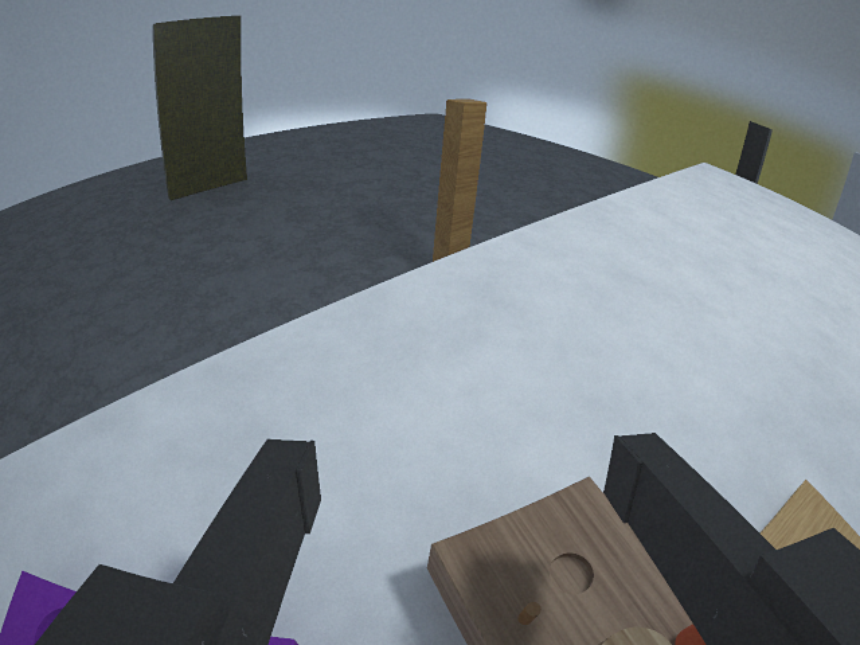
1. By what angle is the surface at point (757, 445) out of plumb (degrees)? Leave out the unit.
90
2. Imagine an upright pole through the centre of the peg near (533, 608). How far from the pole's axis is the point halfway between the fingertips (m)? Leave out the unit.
0.04
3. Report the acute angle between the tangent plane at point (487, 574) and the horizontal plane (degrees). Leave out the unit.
0
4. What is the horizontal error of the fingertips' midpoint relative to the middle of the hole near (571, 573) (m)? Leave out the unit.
0.04
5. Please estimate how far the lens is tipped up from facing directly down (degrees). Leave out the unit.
55
